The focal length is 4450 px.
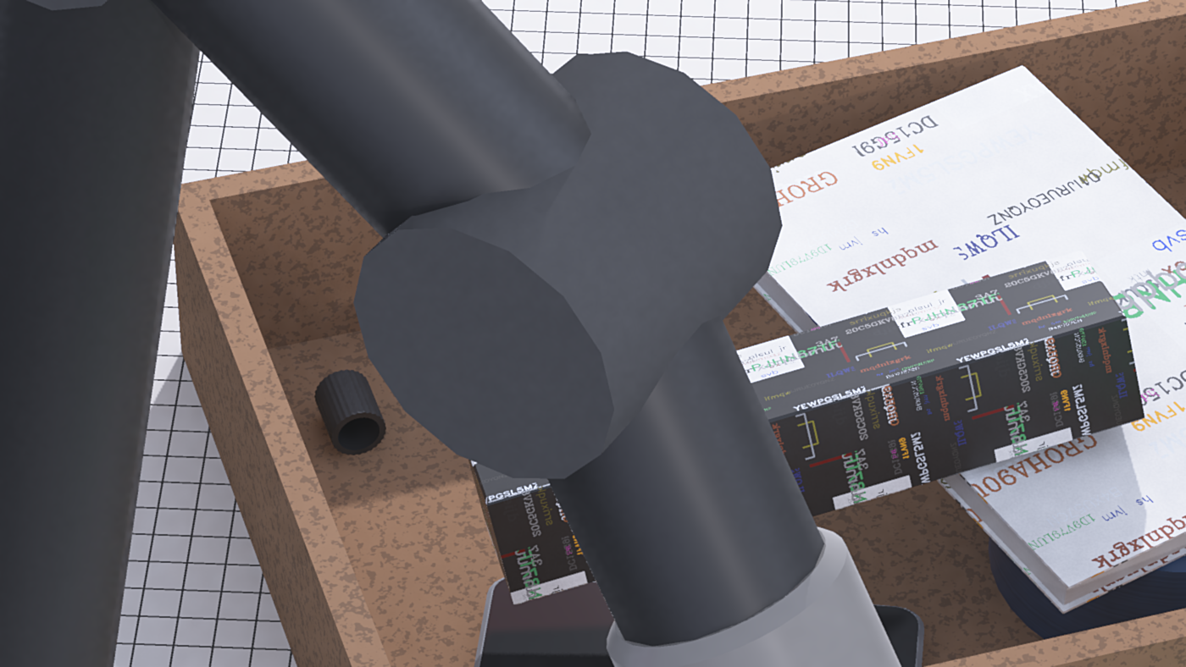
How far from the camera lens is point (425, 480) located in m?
1.51

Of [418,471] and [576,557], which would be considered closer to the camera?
[576,557]

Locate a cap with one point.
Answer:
(350, 412)

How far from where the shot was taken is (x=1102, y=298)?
1.41 m

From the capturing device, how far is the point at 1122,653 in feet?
4.43

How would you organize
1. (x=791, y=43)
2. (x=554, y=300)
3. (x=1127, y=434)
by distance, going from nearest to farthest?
(x=554, y=300) → (x=1127, y=434) → (x=791, y=43)

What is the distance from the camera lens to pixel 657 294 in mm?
792

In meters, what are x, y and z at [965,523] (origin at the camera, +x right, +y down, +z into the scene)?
(0.125, 0.064, 1.494)

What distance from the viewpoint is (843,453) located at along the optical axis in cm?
140.0

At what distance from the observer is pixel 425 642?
57.07 inches

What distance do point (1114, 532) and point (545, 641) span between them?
18.7 cm

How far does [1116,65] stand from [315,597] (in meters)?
0.39

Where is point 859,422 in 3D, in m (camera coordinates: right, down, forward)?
(0.084, 0.028, 1.396)

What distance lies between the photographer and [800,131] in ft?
5.14

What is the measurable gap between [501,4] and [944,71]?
216 mm

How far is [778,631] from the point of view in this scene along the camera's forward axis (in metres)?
0.82

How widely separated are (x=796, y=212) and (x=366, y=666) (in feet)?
0.82

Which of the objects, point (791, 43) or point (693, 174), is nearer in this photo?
point (693, 174)
